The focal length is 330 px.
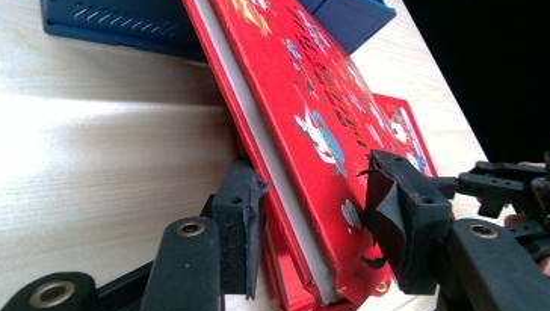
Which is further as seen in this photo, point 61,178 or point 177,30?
point 177,30

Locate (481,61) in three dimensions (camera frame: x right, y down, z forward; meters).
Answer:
(0.675, -0.309, 1.042)

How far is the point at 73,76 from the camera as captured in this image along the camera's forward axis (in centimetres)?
19.6

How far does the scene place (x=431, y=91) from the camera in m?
0.52

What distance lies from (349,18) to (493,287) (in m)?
0.27

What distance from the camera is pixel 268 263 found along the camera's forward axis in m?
0.21

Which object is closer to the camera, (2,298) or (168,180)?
(2,298)

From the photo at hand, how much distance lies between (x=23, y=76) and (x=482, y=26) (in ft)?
4.02

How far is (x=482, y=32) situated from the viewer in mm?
1029

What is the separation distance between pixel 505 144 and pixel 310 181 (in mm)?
1153

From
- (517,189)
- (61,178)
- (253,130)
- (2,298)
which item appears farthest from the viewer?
(517,189)

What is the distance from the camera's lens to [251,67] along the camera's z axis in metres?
0.11

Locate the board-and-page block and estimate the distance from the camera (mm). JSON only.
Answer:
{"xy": [287, 168], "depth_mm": 95}

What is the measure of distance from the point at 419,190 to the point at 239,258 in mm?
48

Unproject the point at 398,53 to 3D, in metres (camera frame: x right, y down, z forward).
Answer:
(0.194, -0.160, 0.510)

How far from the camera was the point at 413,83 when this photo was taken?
0.49 m

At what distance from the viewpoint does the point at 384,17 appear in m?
0.29

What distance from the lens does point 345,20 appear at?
27.7 cm
